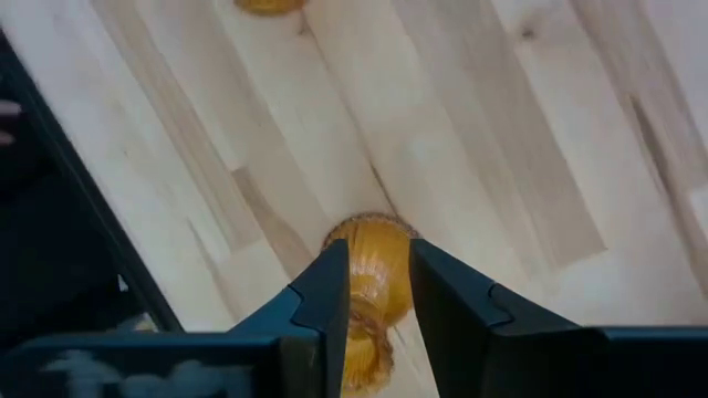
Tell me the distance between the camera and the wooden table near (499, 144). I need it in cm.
Somewhere near 19.5 centimetres.
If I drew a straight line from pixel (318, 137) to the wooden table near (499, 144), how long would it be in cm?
Close to 10.3 centimetres.
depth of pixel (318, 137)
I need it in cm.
Roughly 21.7 centimetres.
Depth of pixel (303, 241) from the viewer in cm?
It's about 23.3 centimetres away.
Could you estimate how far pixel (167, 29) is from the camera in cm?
Maybe 22.2 centimetres.
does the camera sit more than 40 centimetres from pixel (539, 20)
no
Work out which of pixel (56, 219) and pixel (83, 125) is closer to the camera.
Pixel (83, 125) is closer to the camera.
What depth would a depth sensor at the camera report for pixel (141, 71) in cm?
23.2 centimetres, roughly.
